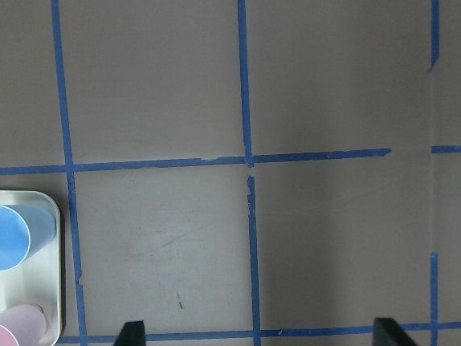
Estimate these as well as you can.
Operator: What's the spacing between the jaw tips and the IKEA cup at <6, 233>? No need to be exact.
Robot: 44 centimetres
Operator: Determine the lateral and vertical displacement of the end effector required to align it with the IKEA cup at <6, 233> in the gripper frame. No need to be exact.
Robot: left by 30 centimetres, down by 3 centimetres
